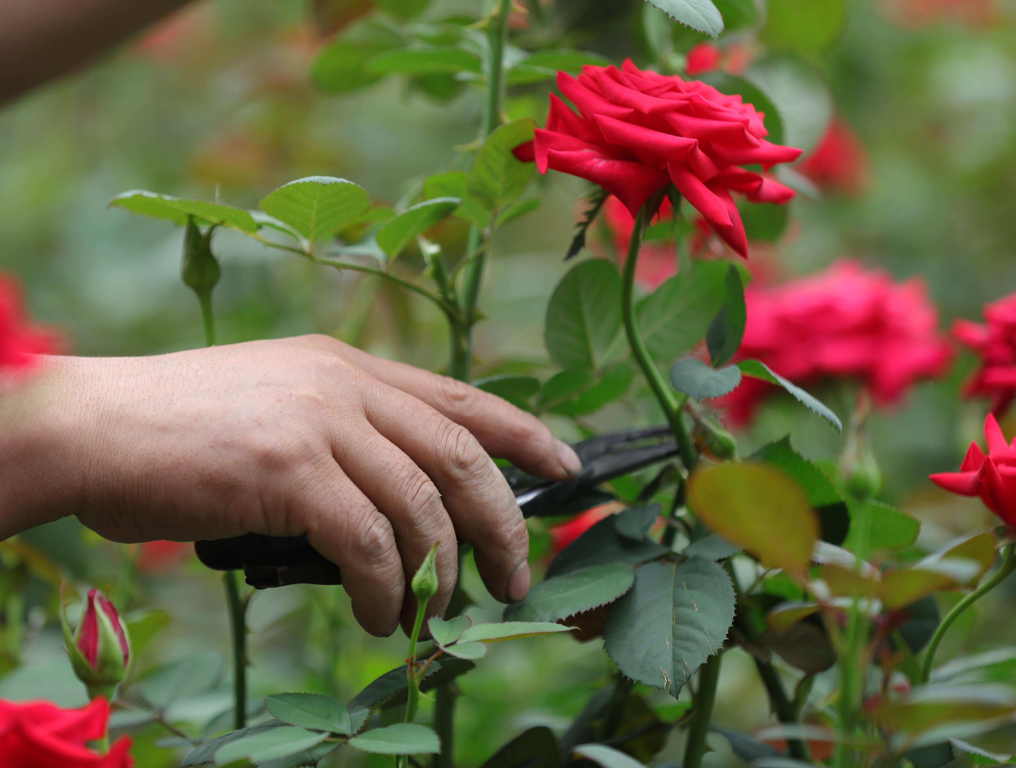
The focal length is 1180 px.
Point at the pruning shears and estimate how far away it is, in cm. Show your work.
Position in the image: (527, 496)
Opposite edges: (206, 565), (674, 447)
Apparent size = √((674 - 206)² + (565 - 447)²) = 483 px
True size ≈ 19.4 cm
Depth = focal length × true size / apparent size = 1180 × 19.4 / 483 = 47.4 cm
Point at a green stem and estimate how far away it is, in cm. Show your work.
Position in the image: (645, 357)
Opposite edges: (641, 210), (686, 767)
Apparent size = √((686 - 641)² + (767 - 210)²) = 559 px
True size ≈ 22.0 cm
Depth = focal length × true size / apparent size = 1180 × 22.0 / 559 = 46.4 cm
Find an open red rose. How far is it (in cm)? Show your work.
Position in the image: (662, 142)
Opposite edges: (550, 110), (794, 193)
Apparent size = √((794 - 550)² + (193 - 110)²) = 258 px
True size ≈ 9.5 cm
Depth = focal length × true size / apparent size = 1180 × 9.5 / 258 = 43.4 cm
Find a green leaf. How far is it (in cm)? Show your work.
Position in the image: (183, 209)
Opposite edges: (110, 200), (256, 224)
Apparent size = √((256 - 110)² + (224 - 200)²) = 148 px
True size ≈ 5.9 cm
Depth = focal length × true size / apparent size = 1180 × 5.9 / 148 = 47.0 cm
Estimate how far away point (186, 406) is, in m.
0.435
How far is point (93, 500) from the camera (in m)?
0.434
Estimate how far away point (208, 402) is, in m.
0.435
